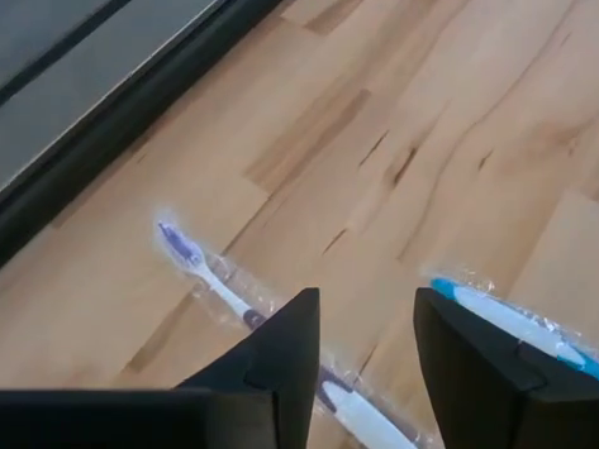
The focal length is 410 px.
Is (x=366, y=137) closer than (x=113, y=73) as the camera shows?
Yes

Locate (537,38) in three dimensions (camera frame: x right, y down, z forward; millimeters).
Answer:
(155, -121, 252)

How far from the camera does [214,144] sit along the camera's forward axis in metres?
0.252

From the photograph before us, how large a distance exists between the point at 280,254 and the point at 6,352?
14.2 centimetres

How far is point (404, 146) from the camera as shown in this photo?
232 mm

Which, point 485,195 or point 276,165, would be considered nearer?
point 485,195

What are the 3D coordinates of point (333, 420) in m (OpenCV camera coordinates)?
(0.015, 0.085, 0.176)

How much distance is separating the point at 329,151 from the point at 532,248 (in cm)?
12.0

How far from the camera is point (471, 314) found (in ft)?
0.276

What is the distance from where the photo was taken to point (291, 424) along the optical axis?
6.7 centimetres

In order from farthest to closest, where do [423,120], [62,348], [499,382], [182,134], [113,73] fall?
[113,73] → [182,134] → [423,120] → [62,348] → [499,382]

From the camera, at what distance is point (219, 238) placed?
22.3 cm

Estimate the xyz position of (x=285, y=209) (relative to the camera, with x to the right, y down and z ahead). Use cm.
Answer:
(-0.7, -0.8, 22.5)

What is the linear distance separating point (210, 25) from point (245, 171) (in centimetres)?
11.0

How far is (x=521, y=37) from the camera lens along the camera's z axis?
255mm

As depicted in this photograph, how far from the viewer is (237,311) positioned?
8.03 inches

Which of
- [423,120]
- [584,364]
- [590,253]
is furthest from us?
[423,120]

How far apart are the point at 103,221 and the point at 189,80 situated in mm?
106

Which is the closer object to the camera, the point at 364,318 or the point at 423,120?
the point at 364,318

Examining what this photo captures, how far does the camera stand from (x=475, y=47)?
256 mm

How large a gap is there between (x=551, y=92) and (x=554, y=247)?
10.2cm

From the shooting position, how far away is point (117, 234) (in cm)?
23.4

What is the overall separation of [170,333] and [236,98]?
148 mm
